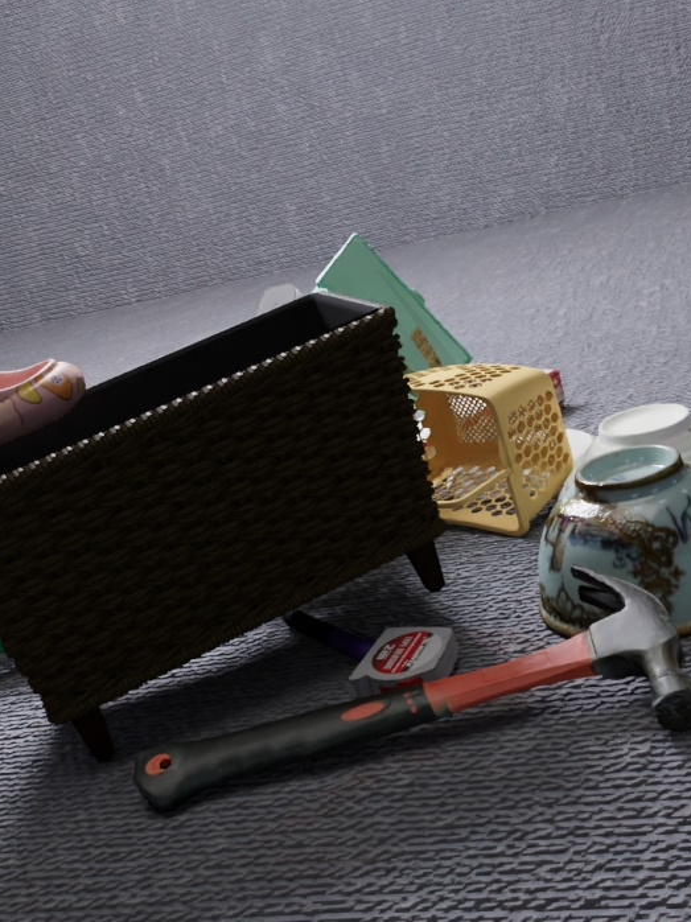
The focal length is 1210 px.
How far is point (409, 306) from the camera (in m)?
1.116
